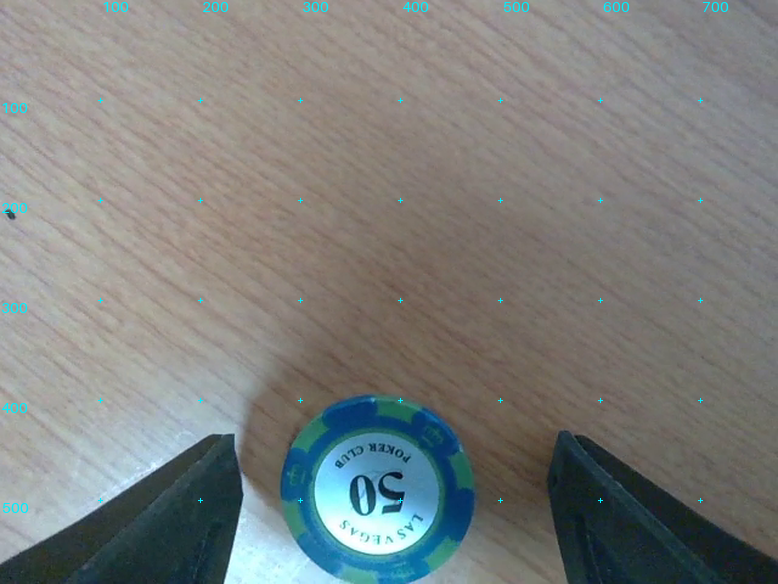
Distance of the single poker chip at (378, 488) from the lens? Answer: Approximately 96 mm
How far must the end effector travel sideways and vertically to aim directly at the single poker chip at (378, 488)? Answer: Left by 3 mm, then down by 5 mm
